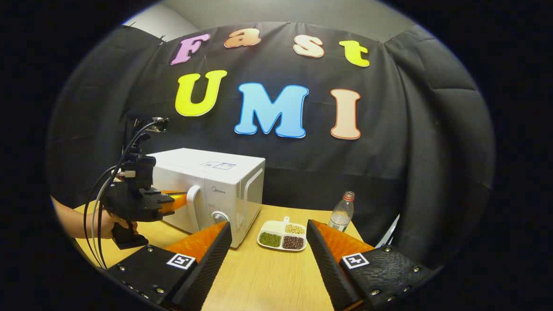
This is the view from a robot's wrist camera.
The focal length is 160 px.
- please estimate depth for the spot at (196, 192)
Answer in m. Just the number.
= 0.290
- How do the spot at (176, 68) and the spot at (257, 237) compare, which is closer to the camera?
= spot at (257, 237)
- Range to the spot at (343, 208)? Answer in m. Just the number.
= 0.345
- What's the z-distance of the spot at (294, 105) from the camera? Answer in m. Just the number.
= 0.688
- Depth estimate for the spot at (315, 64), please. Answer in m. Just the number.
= 0.666
